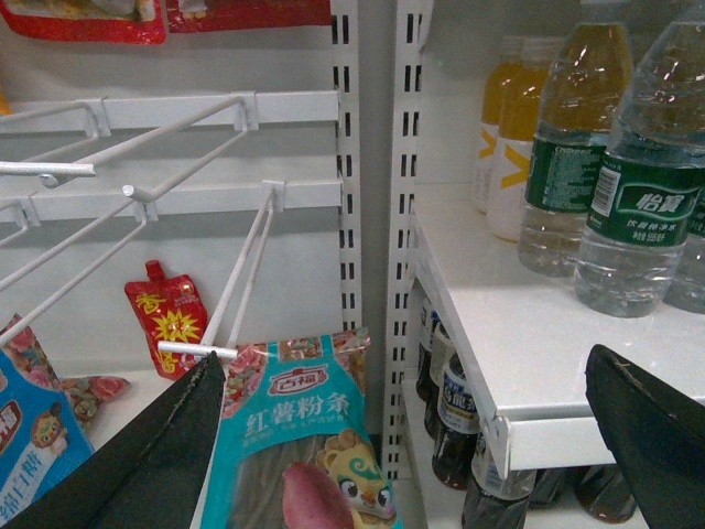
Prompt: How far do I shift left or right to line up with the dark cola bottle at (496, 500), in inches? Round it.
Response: 5 inches to the right

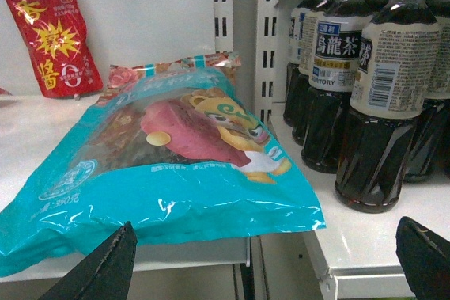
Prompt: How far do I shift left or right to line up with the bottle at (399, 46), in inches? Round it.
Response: 5 inches to the right

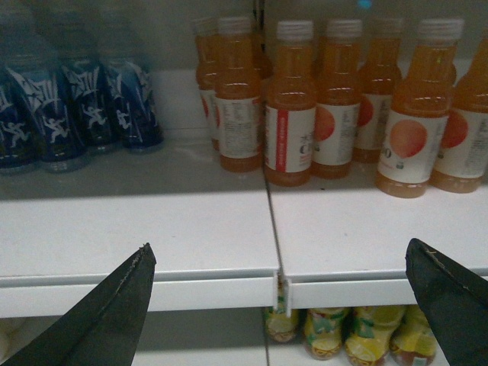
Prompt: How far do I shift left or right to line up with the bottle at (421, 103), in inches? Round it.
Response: 7 inches to the right

